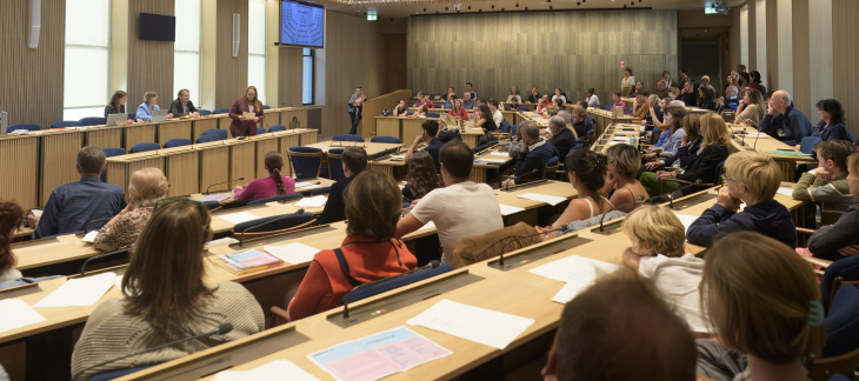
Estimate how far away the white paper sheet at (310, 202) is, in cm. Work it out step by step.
Edge pixels: (294, 204), (327, 200)
Real span: about 28.2 cm
Apparent span = sqrt((327 - 294)^2 + (204 - 200)^2) = 33 px
Focal length: about 670 px
Depth = focal length * real span / apparent span = 670 * 28.2 / 33 = 572.5 cm
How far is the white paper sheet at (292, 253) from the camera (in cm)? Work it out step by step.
Edge pixels: (264, 250), (320, 250)
Real span: about 30.2 cm
Apparent span = 320 - 264 = 56 px
Depth = focal length * real span / apparent span = 670 * 30.2 / 56 = 361.3 cm
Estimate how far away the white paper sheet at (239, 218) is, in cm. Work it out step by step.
Edge pixels: (218, 216), (260, 218)
Real span: about 31.4 cm
Apparent span = sqrt((260 - 218)^2 + (218 - 216)^2) = 42 px
Depth = focal length * real span / apparent span = 670 * 31.4 / 42 = 500.9 cm
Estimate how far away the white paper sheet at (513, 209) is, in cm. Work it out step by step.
Edge pixels: (499, 205), (524, 210)
Real span: about 18.7 cm
Apparent span = sqrt((524 - 499)^2 + (210 - 205)^2) = 25 px
Depth = focal length * real span / apparent span = 670 * 18.7 / 25 = 501.2 cm
